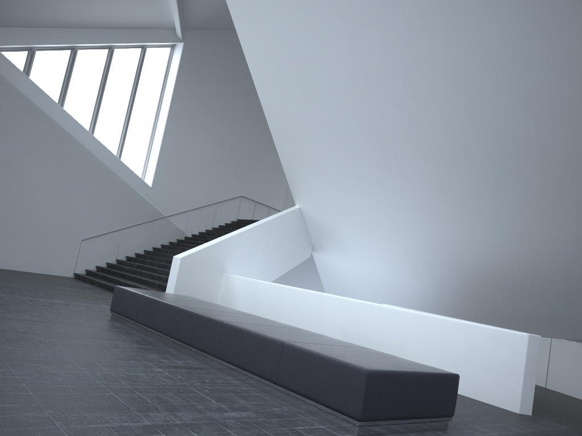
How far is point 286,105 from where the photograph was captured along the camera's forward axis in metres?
13.3

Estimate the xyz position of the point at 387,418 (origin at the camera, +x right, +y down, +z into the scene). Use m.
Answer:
(0.86, 1.79, 4.50)

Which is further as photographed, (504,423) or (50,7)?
(50,7)

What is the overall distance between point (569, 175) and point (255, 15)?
7666 millimetres

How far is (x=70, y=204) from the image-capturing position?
1638 cm

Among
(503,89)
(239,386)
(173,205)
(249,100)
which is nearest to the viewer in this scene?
(239,386)

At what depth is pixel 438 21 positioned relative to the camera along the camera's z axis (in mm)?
7936

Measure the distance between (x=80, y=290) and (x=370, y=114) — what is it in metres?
8.23

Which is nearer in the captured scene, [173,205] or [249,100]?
[173,205]

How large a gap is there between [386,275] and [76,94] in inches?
464

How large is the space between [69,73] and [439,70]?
12818 mm

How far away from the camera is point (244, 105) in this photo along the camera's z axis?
2301cm

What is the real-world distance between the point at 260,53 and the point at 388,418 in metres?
10.2

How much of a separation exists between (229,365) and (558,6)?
6.02m

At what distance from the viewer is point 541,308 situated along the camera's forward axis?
10424 millimetres

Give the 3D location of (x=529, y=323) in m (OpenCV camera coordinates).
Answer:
(5.24, 2.32, 11.07)

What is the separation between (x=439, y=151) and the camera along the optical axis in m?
9.82

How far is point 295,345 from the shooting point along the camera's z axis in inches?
199

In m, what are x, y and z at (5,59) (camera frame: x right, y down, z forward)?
(-8.14, -4.52, 14.39)

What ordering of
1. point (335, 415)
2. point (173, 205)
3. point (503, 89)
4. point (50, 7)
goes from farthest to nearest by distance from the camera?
point (173, 205)
point (50, 7)
point (503, 89)
point (335, 415)

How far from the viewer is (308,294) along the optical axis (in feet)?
34.7

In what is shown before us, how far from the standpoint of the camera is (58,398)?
149 inches
